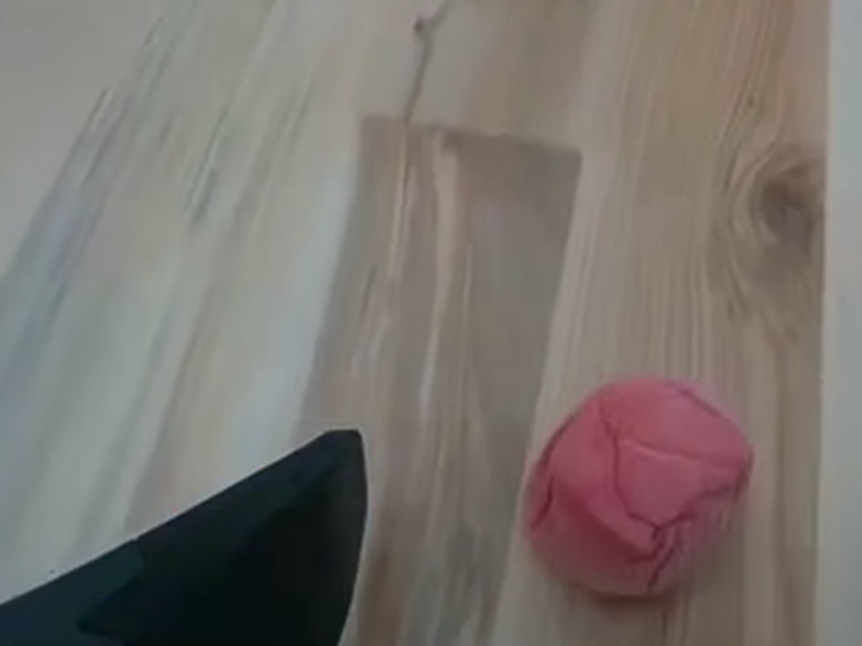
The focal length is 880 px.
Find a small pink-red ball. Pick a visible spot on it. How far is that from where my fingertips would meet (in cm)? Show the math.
Where the fingertips would meet: at (619, 465), depth ≈ 11.0 cm
Small pink-red ball: at (639, 485), depth ≈ 10.6 cm
Ahead = object depth - fingertip depth = 10.6 - 11.0 = -0.4 cm
Right of the fingertips ≈ 0.2 cm
Down from the fingertips ≈ 0.2 cm
Total distance = sqrt(ahead^2 + right^2 + down^2) = sqrt((-0.4)^2 + 0.2^2 + 0.2^2) = 0.5 cm
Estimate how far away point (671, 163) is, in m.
0.157
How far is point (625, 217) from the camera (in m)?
0.151
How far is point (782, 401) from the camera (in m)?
0.136
